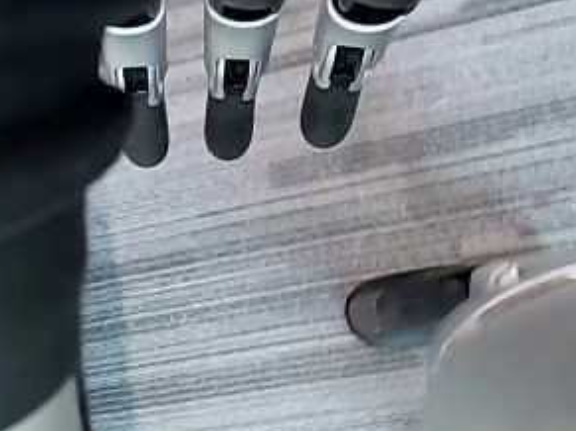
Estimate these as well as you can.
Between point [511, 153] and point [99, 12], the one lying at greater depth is point [511, 153].
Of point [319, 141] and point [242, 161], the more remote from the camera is point [242, 161].
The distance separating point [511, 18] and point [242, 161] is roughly 300 mm.
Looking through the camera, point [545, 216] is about 601 mm away.
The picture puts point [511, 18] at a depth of 633 mm.
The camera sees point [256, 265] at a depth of 607 mm.
